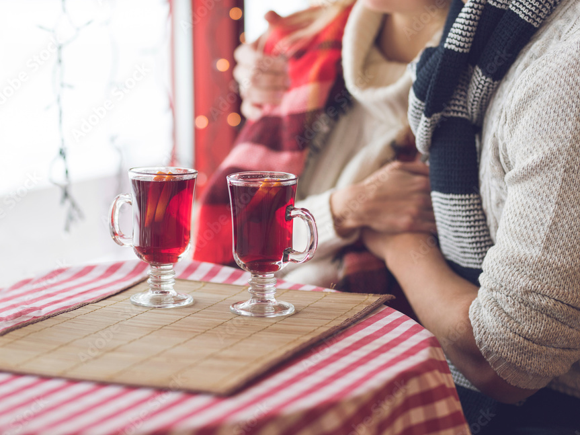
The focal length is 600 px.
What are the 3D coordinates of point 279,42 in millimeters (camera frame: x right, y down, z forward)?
(-29, -500, 1701)

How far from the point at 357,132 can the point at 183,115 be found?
1258 mm

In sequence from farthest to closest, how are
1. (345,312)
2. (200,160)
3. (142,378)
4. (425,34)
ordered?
1. (200,160)
2. (425,34)
3. (345,312)
4. (142,378)

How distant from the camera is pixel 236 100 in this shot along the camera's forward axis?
2617mm

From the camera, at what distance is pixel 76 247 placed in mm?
2286

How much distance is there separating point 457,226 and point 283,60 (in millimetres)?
844

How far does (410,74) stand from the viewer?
1.25 metres

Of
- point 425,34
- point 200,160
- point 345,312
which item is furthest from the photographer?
point 200,160

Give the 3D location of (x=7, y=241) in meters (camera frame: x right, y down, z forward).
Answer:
(-0.96, 0.08, 2.01)

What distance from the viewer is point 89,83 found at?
2.13 meters

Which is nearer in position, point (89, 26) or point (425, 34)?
point (425, 34)

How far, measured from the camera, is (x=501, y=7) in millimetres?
969

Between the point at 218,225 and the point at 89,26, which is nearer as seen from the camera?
the point at 218,225

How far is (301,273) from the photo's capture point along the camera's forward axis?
1422 millimetres

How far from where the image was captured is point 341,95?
1.53 meters

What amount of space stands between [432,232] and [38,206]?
1.49 metres

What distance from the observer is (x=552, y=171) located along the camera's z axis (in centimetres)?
78

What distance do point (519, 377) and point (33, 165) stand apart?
5.47 feet

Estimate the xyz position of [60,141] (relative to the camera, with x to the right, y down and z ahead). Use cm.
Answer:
(-77, -26, 200)

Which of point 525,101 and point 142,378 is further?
point 525,101

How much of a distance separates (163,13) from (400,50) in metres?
1.23

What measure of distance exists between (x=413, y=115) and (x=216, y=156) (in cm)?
162

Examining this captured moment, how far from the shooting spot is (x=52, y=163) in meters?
1.93
